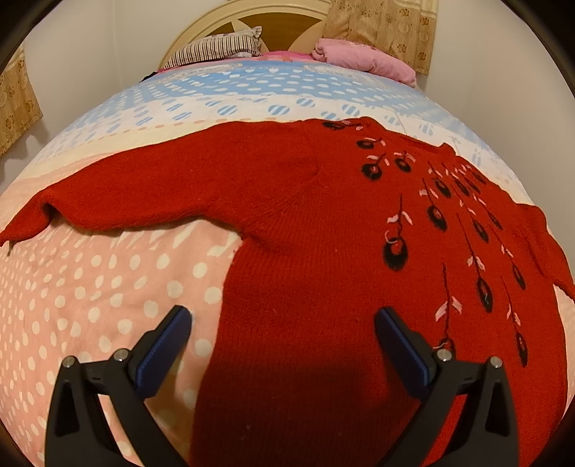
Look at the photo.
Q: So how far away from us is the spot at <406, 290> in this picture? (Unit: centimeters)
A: approximately 11.0cm
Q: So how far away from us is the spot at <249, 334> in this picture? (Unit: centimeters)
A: approximately 9.3cm
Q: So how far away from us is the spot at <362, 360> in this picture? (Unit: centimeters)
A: approximately 8.6cm
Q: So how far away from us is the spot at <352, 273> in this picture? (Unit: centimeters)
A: approximately 11.6cm
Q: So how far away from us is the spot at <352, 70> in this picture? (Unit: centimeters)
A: approximately 74.0cm
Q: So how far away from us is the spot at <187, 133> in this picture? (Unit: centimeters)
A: approximately 23.3cm
